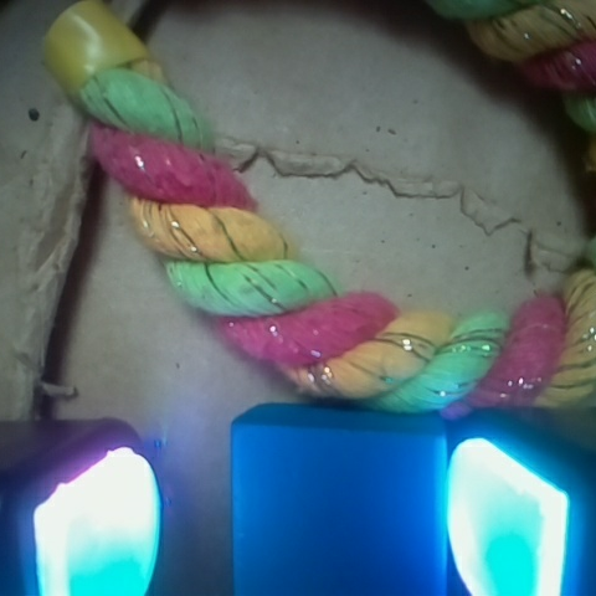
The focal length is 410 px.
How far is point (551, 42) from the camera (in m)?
0.058
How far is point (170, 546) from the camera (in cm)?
6.9
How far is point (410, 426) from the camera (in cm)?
5.6
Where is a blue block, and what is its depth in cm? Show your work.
Position in the image: (340, 491)
Endpoints: (234, 500), (445, 500)
Apparent size = 445 - 234 = 211 px
Physical size ≈ 2.9 cm
Depth = focal length * physical size / apparent size = 410 * 2.9 / 211 = 5.6 cm
